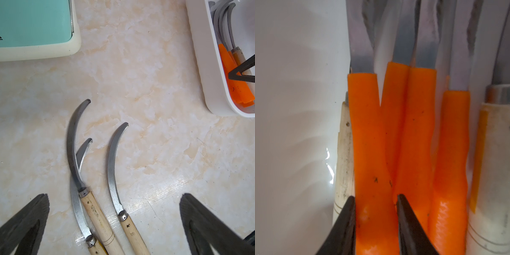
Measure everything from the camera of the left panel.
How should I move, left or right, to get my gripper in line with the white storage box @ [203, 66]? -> Measured against the claw, the white storage box @ [203, 66] lies right.
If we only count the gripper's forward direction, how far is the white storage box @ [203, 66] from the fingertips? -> For the fingertips to be even with the white storage box @ [203, 66], the arm must advance 29.2 centimetres.
